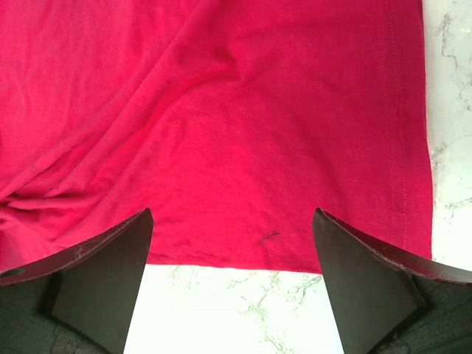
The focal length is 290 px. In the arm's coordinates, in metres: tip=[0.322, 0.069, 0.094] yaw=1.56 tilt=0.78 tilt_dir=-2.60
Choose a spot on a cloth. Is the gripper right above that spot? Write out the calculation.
Cloth: at (233, 117)
Going straight down, the gripper lands at: (281, 183)
Offset right in the image ≈ -0.040 m
Offset up in the image ≈ 0.049 m
Image right, in the arm's axes = (cos(yaw), sin(yaw)) = (cos(1.56), sin(1.56)) = (0.011, 1.000)
Image up, in the arm's axes = (-sin(yaw), cos(yaw)) = (-1.000, 0.011)
Move = offset right × image right + offset up × image up = -0.040 × (0.011, 1.000) + 0.049 × (-1.000, 0.011) = (-0.049, -0.039) m
Target = tip + move = (0.322, 0.069) + (-0.049, -0.039) = (0.273, 0.030) m
Length of the move = √((-0.049)² + (-0.039)²) = 0.063 m
Lined up (within 0.02 m)? 0.063 ≥ 0.02, so no
